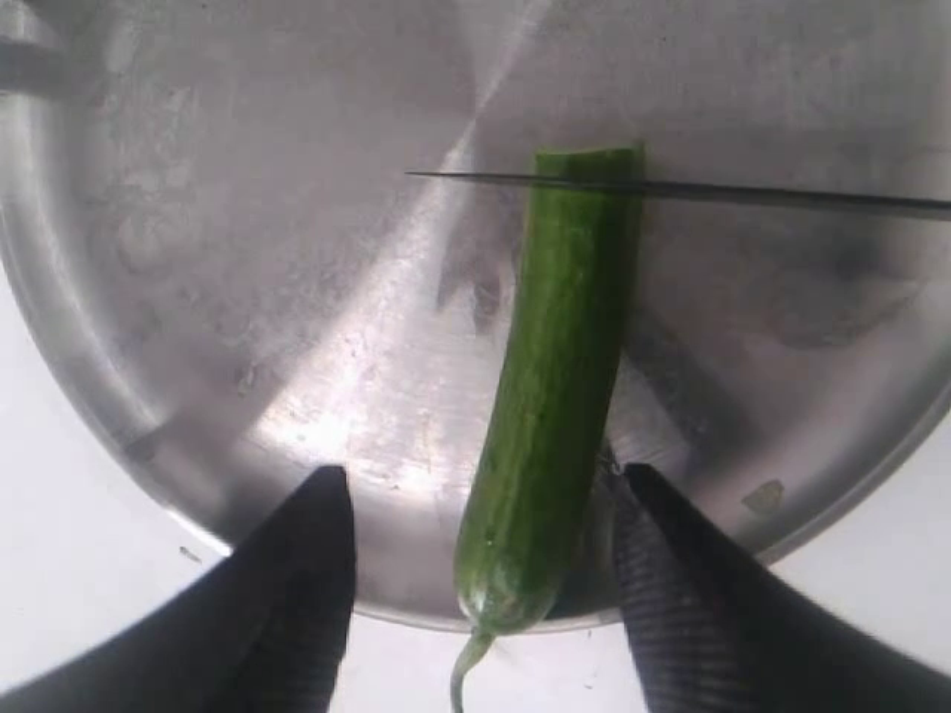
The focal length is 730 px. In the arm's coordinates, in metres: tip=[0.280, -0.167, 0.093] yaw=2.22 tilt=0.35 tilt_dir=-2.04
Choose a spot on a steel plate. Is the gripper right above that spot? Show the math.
Steel plate: pixel (259, 305)
Spot straight below the gripper: (524, 432)
Error right in the picture ≈ -0.074 m
Error up in the picture ≈ 0.033 m
Picture right, in the arm's axes = (cos(yaw), sin(yaw)) = (cos(2.22), sin(2.22)) = (-0.605, 0.797)
Picture up, in the arm's axes = (-sin(yaw), cos(yaw)) = (-0.797, -0.605)
Move = error right * picture right + error up * picture up = -0.074 * (-0.605, 0.797) + 0.033 * (-0.797, -0.605) = (0.018, -0.079) m
Target = tip + move = (0.280, -0.167) + (0.018, -0.079) = (0.298, -0.246) m
Distance to move = sqrt(0.018^2 + (-0.079)^2) = 0.081 m
Lined up (within 0.02 m)? 0.081 >= 0.02, so no
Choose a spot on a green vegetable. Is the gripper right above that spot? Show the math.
Green vegetable: pixel (583, 219)
Spot straight below the gripper: (524, 432)
Error right in the picture ≈ 0.015 m
Error up in the picture ≈ 0.053 m
Picture right, in the arm's axes = (cos(yaw), sin(yaw)) = (cos(2.22), sin(2.22)) = (-0.605, 0.797)
Picture up, in the arm's axes = (-sin(yaw), cos(yaw)) = (-0.797, -0.605)
Move = error right * picture right + error up * picture up = 0.015 * (-0.605, 0.797) + 0.053 * (-0.797, -0.605) = (-0.051, -0.020) m
Target = tip + move = (0.280, -0.167) + (-0.051, -0.020) = (0.229, -0.187) m
Distance to move = sqrt((-0.051)^2 + (-0.020)^2) = 0.055 m
Lined up (within 0.02 m)? 0.055 >= 0.02, so no
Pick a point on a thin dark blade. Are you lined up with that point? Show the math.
Thin dark blade: pixel (926, 208)
Spot straight below the gripper: (524, 432)
Error right in the picture ≈ 0.094 m
Error up in the picture ≈ 0.057 m
Picture right, in the arm's axes = (cos(yaw), sin(yaw)) = (cos(2.22), sin(2.22)) = (-0.605, 0.797)
Picture up, in the arm's axes = (-sin(yaw), cos(yaw)) = (-0.797, -0.605)
Move = error right * picture right + error up * picture up = 0.094 * (-0.605, 0.797) + 0.057 * (-0.797, -0.605) = (-0.102, 0.040) m
Target = tip + move = (0.280, -0.167) + (-0.102, 0.040) = (0.178, -0.127) m
Distance to move = sqrt((-0.102)^2 + 0.040^2) = 0.110 m
Lined up (within 0.02 m)? 0.110 >= 0.02, so no
